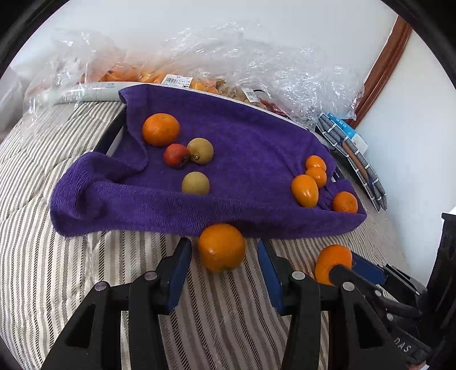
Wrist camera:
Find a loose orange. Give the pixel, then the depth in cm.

(221, 247), 10.6 centimeters

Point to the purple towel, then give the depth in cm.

(256, 137), 26.0 centimeters

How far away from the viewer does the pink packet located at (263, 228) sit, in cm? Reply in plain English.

No pink packet in view, so I can't say.

